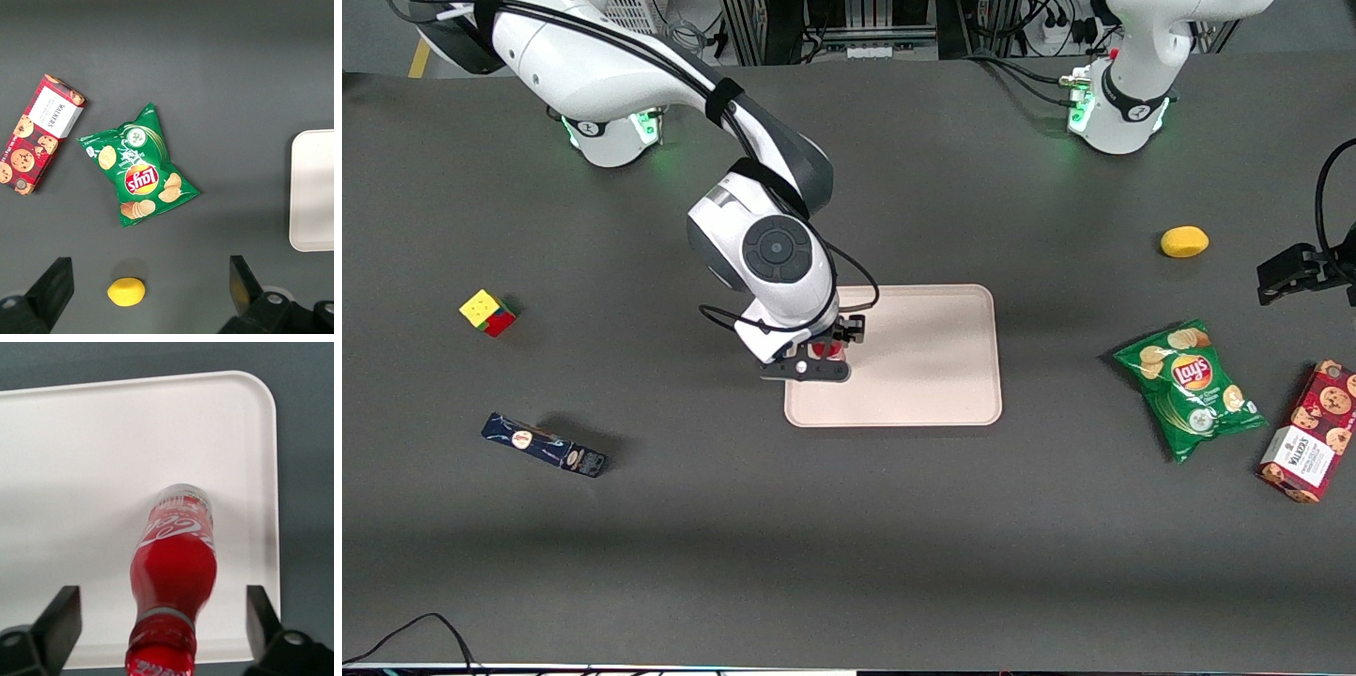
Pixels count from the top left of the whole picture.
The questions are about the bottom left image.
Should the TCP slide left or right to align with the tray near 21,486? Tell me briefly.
Should be left.
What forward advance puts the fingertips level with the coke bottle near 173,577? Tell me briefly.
Close to 0.025 metres.
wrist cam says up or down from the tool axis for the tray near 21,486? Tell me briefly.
Up in the wrist-cam view.
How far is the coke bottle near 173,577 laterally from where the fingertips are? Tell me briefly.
0.005 metres right, approximately.
